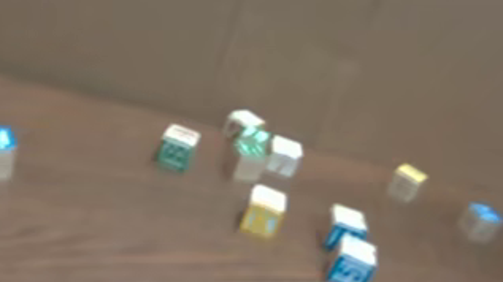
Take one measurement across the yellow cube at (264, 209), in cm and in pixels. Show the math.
Actual size ≈ 4.1 cm
Endpoints: (257, 233), (272, 188)
Size in the image = √((272 - 257)² + (233 - 188)²) = 47 px
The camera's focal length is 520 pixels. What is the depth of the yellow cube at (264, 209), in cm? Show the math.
Distance from the camera = focal length × actual size / size in the image = 520 × 4.1 / 47 = 45.4 cm
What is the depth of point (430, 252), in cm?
52.0
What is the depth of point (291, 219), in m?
0.486
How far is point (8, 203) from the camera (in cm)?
37.6
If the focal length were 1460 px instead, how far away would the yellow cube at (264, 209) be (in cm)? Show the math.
Distance from the camera = focal length × actual size / size in the image = 1460 × 4.1 / 47 = 127.4 cm
